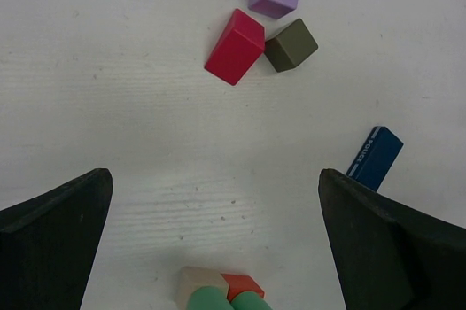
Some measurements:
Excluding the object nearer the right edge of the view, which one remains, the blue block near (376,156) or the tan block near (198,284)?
the tan block

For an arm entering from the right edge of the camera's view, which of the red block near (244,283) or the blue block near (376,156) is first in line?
the blue block

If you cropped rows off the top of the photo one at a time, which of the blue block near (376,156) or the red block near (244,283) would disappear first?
the blue block

